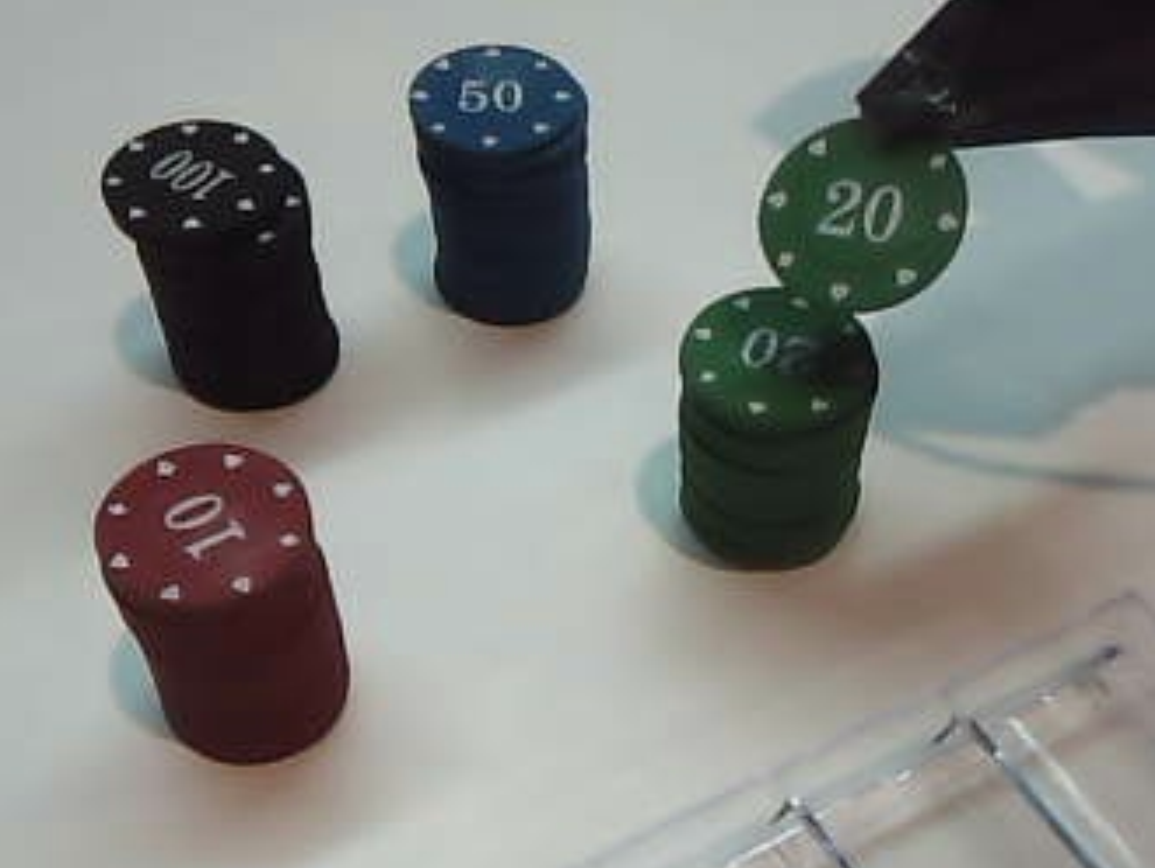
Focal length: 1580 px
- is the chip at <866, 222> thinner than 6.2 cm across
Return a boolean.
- True
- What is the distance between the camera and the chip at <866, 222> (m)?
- Roughly 0.301 m from the viewpoint.
